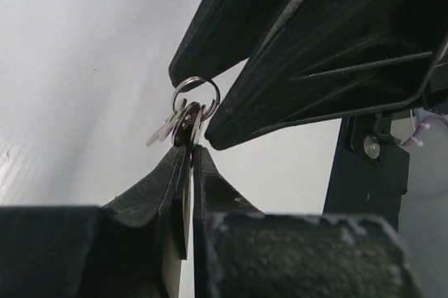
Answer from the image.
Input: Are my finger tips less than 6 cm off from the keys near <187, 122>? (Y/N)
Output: Y
